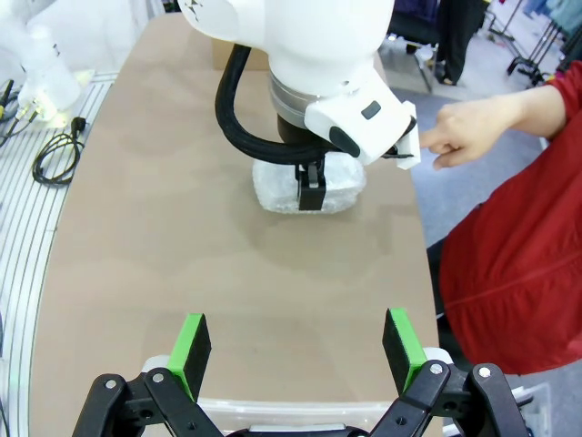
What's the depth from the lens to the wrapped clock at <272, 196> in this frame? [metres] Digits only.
0.426
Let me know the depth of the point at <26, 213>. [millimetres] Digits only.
595
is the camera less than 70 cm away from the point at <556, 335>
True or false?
True
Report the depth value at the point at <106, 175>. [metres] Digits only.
0.502
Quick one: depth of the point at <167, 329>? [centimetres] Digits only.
40.6
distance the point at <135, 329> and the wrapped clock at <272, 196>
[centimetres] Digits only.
26.0
